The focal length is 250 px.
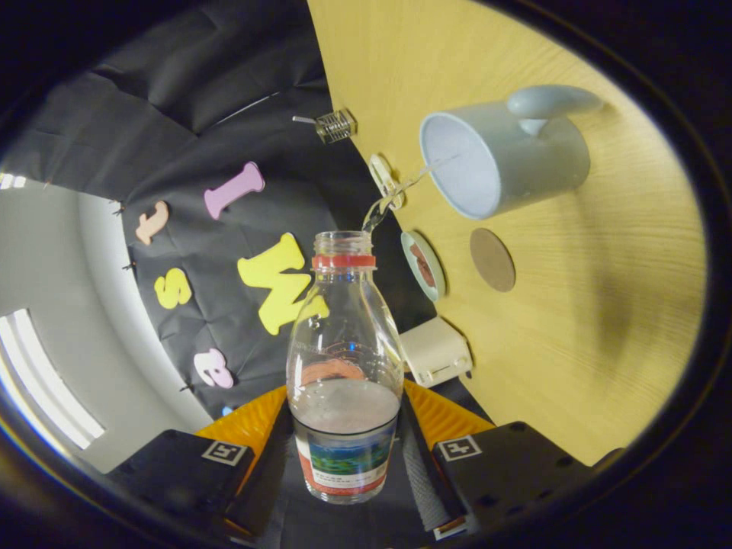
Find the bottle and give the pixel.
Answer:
(345, 365)

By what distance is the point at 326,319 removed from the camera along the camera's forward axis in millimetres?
98

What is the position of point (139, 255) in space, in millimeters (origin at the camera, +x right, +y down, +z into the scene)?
(-1174, -132, 901)

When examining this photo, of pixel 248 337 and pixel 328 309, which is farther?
pixel 248 337

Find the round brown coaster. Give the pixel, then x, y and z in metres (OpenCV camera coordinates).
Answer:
(493,259), at (0.187, -0.026, 0.332)

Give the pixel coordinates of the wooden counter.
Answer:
(579, 321)

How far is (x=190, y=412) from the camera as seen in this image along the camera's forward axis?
1.04 meters

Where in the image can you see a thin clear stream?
(396, 194)

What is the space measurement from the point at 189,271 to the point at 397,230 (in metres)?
0.88

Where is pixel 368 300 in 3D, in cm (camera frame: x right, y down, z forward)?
(0.1, 1.2, 10.3)

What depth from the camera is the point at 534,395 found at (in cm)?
31.9

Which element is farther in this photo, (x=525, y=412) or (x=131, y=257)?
(x=131, y=257)

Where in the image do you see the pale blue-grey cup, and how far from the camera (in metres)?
(502, 157), 0.092 metres

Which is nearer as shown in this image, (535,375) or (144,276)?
(535,375)

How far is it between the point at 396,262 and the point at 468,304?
32.6cm

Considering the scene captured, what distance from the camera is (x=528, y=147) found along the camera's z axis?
0.298 feet

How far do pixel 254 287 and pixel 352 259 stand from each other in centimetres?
88.3

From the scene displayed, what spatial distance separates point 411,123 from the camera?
323mm

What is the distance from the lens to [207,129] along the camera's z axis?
763mm

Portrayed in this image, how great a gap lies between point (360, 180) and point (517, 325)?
0.69 metres

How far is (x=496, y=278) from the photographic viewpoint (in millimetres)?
348

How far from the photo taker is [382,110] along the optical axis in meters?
0.38
